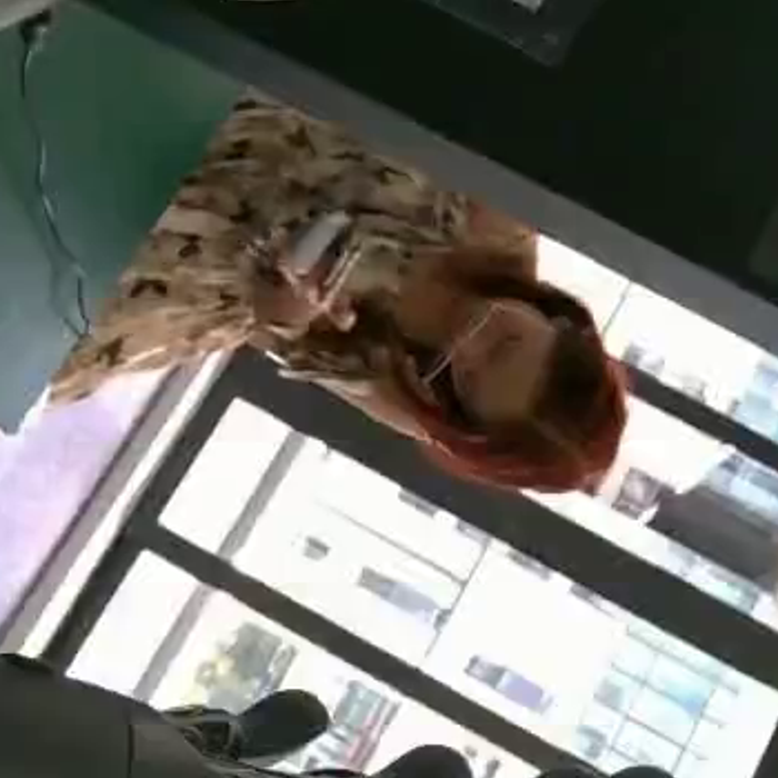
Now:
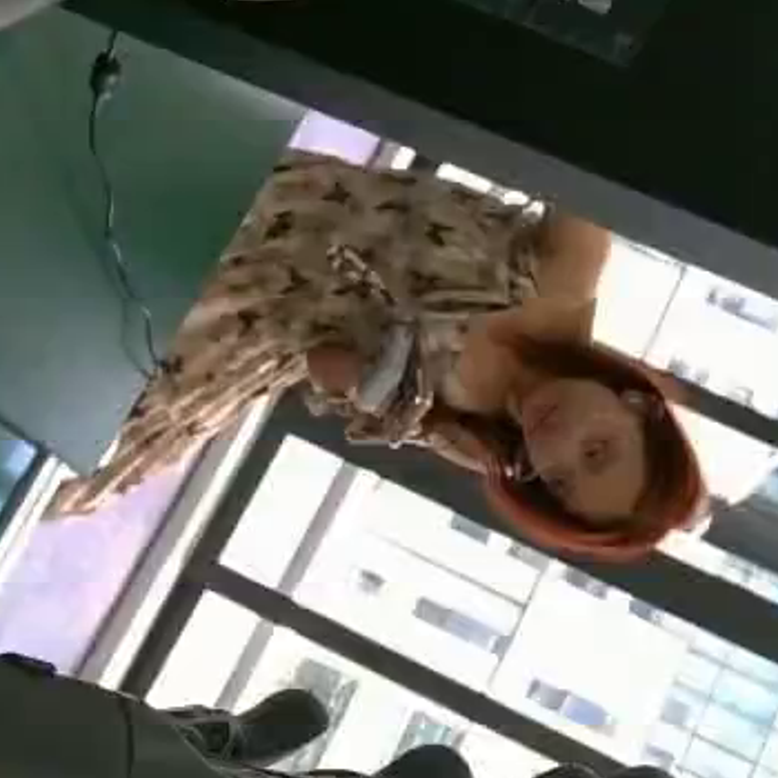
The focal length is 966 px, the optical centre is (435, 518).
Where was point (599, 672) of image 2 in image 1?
[537, 651]
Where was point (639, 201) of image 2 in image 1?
[565, 206]
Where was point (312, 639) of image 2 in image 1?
[250, 604]
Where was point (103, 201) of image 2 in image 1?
[38, 155]
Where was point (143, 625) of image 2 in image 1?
[76, 583]
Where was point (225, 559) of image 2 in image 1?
[165, 519]
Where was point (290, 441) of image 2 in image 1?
[237, 404]
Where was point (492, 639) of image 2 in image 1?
[434, 612]
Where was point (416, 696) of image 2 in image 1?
[352, 667]
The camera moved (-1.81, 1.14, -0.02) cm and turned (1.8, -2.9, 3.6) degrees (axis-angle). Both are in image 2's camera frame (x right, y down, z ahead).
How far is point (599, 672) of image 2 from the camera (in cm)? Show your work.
In image 1: (537, 651)
Lens distortion: small
With the camera's turn undone = (537, 651) rotated by (-1.8, 2.9, -3.6) degrees = (597, 675)
Disparity in y = 675 - 672 = 3 px, too small to triangulate
Estimated depth ≈ 279.5 cm
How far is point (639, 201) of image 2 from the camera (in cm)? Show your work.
In image 1: (565, 206)
Lens distortion: small
With the camera's turn undone = (565, 206) rotated by (-1.8, 2.9, -3.6) degrees = (595, 228)
Disparity in x = 595 - 639 = -44 px
Pixels from centre = 595 - 435 = 160 px
Depth = (focal length · move right - pixels from centre · move ahead) / disparity = (966 · (-1.81) - 160 · (-0.02)) / (-44) = (-1748.46 - (-3.2)) / (-44) = -1745.26 / (-44) = 39.7 cm
